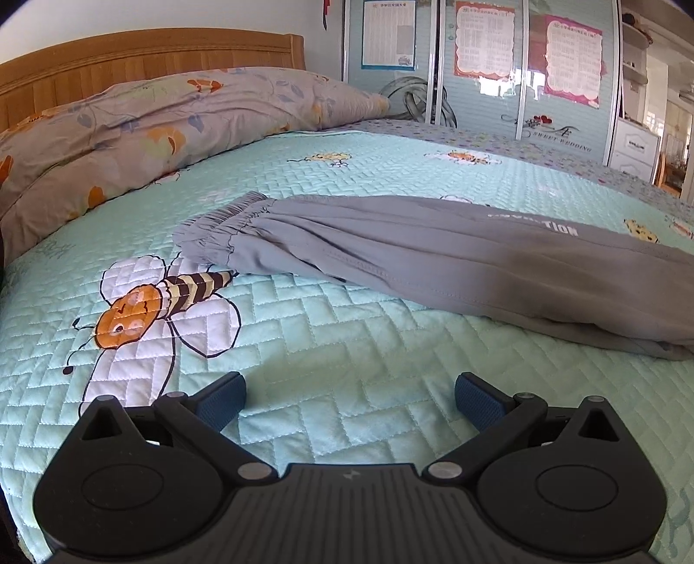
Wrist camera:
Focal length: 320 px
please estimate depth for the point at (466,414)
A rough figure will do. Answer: The point at (466,414) sits about 13 cm away.
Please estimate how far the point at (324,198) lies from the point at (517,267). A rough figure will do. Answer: 19 cm or so.
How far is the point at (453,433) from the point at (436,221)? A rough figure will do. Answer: My estimate is 19 cm.
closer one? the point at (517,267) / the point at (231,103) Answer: The point at (517,267), it seems.
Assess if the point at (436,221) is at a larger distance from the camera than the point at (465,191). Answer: No.
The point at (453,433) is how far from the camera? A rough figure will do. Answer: Roughly 13 cm from the viewpoint.
